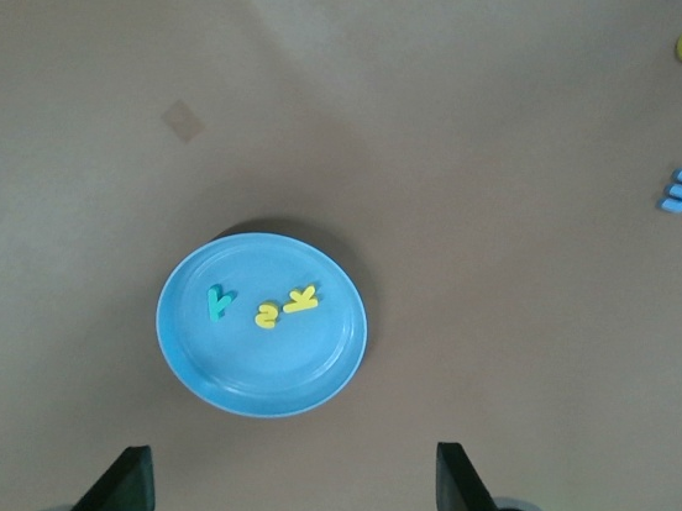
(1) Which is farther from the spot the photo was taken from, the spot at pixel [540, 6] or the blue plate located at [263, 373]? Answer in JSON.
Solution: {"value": "blue plate located at [263, 373]"}
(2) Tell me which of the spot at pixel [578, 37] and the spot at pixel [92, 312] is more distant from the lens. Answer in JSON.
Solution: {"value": "spot at pixel [92, 312]"}
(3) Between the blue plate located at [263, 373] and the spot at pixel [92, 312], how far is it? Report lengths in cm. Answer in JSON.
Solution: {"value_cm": 17.9}
